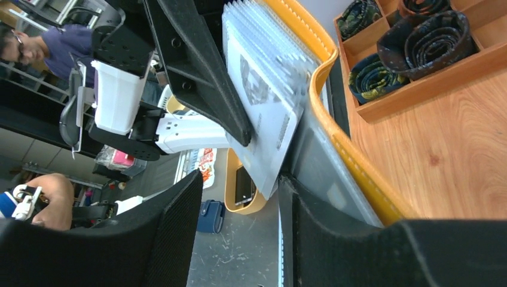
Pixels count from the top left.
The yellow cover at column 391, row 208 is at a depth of 8.5 centimetres.
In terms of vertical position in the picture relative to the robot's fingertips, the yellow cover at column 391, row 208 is further down.
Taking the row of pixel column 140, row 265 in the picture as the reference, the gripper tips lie above it.
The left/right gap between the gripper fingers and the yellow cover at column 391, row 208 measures 5.3 centimetres to the right.
